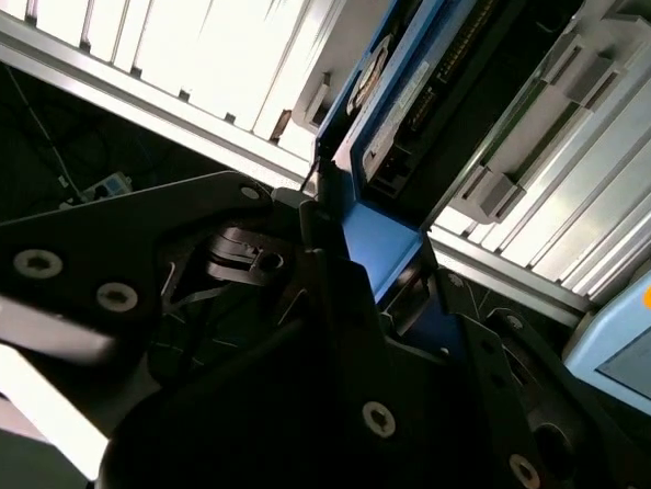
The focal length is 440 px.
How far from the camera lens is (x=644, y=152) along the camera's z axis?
36.7 cm

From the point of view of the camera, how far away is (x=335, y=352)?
0.073m

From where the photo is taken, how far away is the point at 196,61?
336 mm

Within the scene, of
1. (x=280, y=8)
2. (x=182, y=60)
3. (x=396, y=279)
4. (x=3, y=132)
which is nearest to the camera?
(x=396, y=279)

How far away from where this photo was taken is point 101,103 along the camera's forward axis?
352 millimetres

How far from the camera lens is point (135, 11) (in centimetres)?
31.8

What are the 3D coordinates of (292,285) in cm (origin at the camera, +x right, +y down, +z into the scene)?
(-0.8, 0.9, 10.0)

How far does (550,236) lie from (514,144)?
0.112 meters

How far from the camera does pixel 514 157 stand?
0.360 metres

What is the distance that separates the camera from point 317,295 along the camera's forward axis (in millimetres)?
86

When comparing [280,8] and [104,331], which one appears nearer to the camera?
[104,331]

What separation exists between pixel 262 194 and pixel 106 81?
306mm

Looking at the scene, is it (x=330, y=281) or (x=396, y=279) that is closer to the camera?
(x=330, y=281)

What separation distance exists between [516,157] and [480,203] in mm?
48

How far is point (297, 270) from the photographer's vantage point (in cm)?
10.1

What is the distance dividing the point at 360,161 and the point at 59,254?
0.092 meters

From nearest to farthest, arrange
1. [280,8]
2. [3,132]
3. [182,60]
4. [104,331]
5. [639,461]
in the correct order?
[104,331]
[639,461]
[280,8]
[182,60]
[3,132]

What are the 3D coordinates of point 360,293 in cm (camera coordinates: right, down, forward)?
(0.7, 1.0, 9.0)

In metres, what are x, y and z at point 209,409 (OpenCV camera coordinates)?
(-0.017, 0.024, 0.063)

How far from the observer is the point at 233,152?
0.372m

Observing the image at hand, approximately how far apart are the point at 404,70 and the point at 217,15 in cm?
24.5

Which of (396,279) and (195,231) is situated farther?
(396,279)
